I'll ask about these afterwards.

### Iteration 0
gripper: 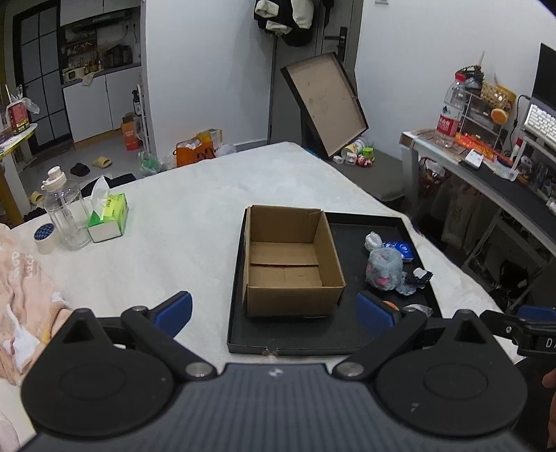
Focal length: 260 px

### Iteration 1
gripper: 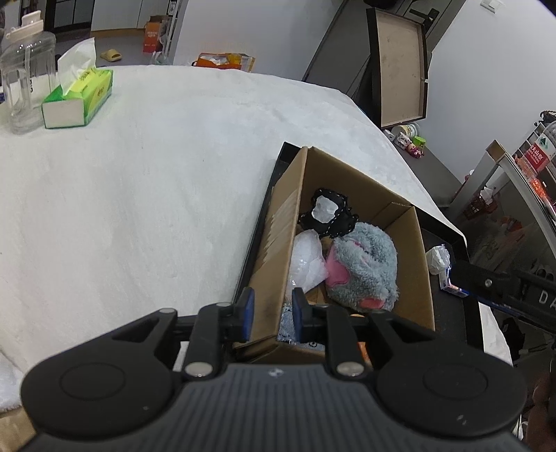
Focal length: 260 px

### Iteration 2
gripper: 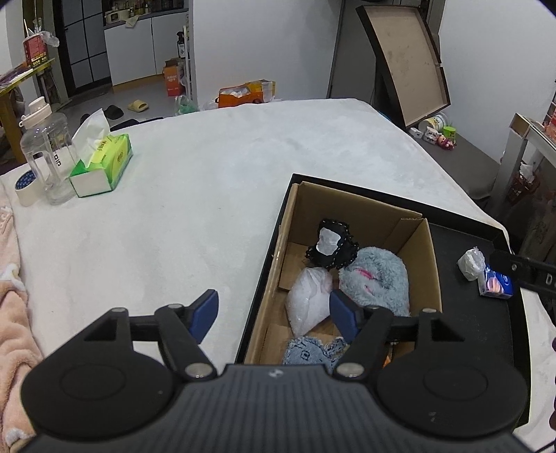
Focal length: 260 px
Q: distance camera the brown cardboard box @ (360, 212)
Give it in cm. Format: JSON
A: {"result_cm": 26.9}
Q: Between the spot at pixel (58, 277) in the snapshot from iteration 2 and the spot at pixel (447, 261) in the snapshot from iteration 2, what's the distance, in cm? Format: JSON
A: {"result_cm": 59.1}
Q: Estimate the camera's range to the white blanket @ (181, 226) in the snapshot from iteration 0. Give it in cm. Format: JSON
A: {"result_cm": 62.0}
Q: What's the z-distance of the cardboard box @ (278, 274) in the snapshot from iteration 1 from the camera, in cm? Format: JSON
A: {"result_cm": 16.3}
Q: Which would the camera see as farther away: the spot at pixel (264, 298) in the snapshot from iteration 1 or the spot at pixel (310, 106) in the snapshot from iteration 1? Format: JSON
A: {"result": "spot at pixel (310, 106) in the snapshot from iteration 1"}
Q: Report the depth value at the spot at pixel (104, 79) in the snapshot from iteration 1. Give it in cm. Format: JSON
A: {"result_cm": 32.6}
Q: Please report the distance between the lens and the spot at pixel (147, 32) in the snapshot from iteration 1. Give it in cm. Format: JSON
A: {"result_cm": 133.7}
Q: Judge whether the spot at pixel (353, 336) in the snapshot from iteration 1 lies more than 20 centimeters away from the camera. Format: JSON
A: {"result": false}
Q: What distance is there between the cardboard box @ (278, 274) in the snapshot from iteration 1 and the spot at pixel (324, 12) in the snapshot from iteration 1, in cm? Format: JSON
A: {"result_cm": 176.5}
